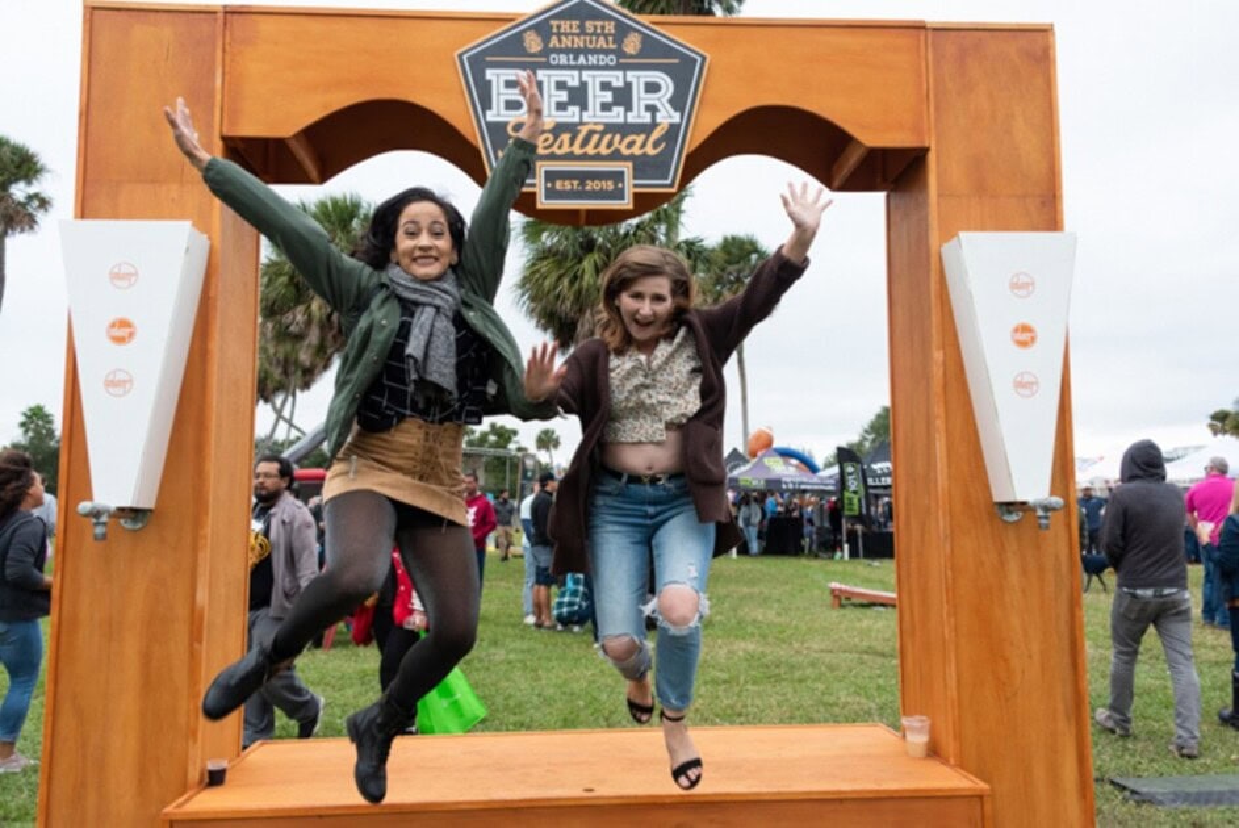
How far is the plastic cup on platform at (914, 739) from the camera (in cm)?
468.8
